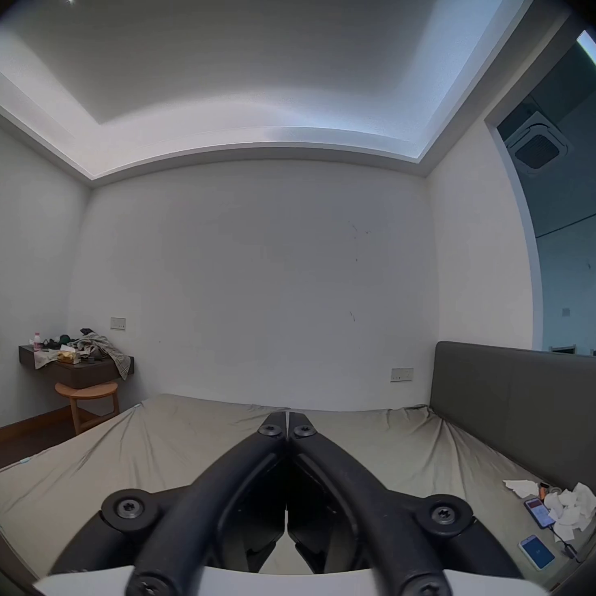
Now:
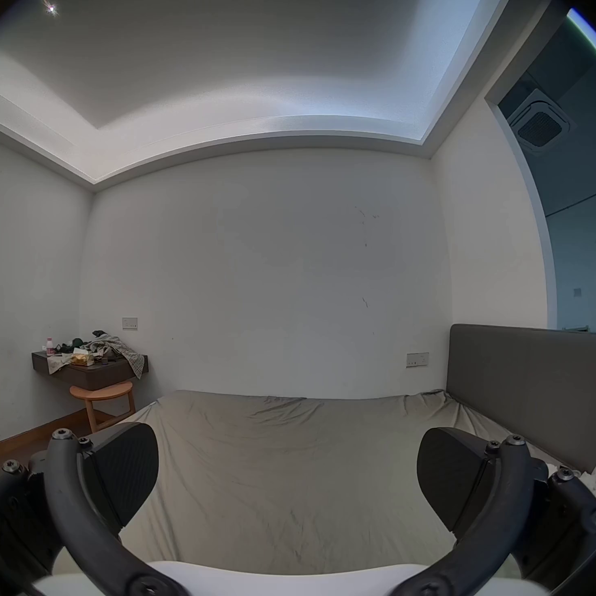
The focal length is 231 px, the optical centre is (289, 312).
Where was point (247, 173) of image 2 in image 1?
[244, 181]
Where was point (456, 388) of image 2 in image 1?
[439, 404]
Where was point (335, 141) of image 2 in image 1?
[333, 155]
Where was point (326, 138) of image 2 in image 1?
[324, 152]
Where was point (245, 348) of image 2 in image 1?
[231, 356]
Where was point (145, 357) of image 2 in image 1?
[131, 359]
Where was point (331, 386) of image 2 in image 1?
[315, 398]
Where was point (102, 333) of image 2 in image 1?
[90, 331]
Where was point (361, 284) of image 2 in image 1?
[350, 298]
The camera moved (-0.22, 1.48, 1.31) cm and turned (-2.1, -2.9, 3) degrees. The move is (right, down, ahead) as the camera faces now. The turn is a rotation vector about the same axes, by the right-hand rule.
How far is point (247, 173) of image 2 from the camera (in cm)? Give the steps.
Match in image 1: (244, 181)
Lens distortion: too large to triangulate
Depth by eye ≈ 155.4 cm
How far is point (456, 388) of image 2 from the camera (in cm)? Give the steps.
Match in image 1: (439, 404)
Lens distortion: too large to triangulate
Depth by eye ≈ 123.3 cm
